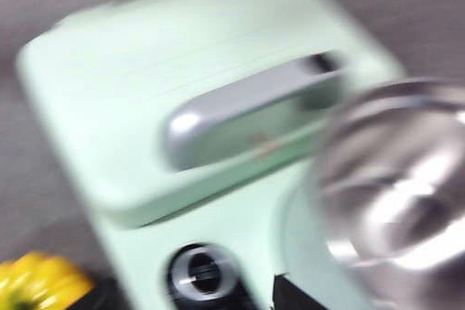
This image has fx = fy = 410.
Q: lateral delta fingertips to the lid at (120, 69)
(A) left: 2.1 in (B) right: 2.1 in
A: A
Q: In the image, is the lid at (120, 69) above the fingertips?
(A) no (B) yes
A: B
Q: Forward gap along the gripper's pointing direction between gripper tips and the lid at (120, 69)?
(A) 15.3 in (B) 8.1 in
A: B
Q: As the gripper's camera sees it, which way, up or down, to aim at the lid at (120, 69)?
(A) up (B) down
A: A
